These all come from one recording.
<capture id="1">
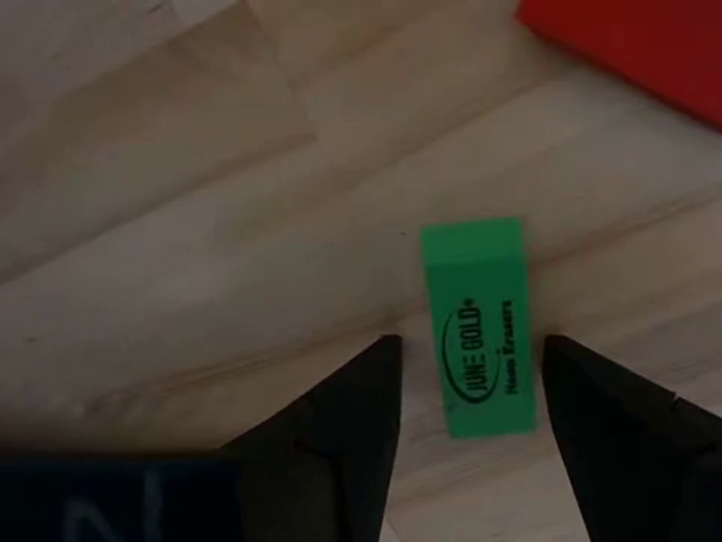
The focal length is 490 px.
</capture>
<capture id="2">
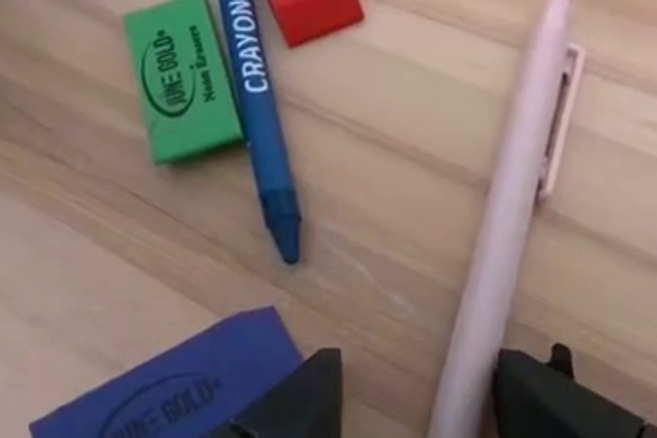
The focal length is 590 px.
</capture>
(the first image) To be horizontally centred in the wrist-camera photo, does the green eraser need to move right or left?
left
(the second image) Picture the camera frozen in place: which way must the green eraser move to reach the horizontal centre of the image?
right
